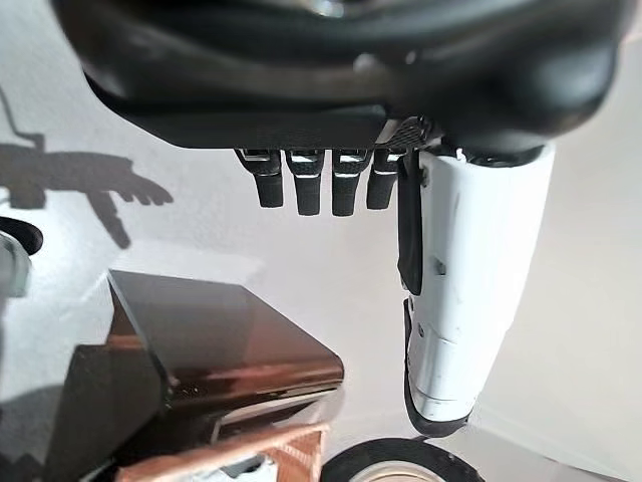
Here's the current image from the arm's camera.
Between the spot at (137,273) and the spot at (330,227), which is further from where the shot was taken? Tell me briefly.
The spot at (330,227), by depth.
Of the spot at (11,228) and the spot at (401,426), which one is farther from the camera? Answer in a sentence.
The spot at (401,426), it's more distant.
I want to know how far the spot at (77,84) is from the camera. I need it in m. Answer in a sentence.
I'd estimate 0.536 metres.
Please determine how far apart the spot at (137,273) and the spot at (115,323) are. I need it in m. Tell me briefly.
Somewhere around 0.096 metres.
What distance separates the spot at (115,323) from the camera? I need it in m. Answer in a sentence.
It's about 0.586 metres away.
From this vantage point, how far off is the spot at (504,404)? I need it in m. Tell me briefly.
Approximately 1.488 metres.
